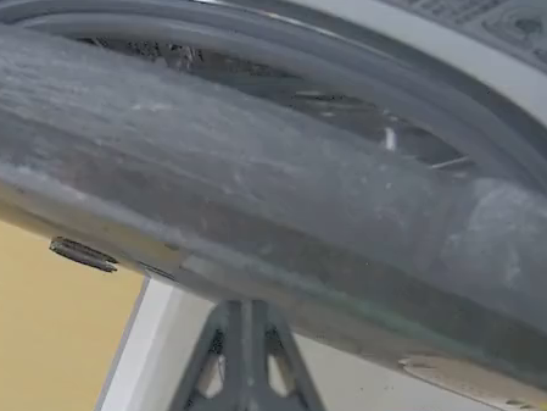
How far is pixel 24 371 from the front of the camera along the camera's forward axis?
1.122 metres

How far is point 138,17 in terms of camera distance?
0.201 m

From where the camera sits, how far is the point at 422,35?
17.1 centimetres

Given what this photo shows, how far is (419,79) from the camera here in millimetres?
193

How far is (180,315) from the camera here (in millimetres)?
1225

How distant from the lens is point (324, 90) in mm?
212

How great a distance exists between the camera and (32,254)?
1107 mm

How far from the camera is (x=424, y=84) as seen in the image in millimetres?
194

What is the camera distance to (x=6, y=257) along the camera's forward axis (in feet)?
3.546
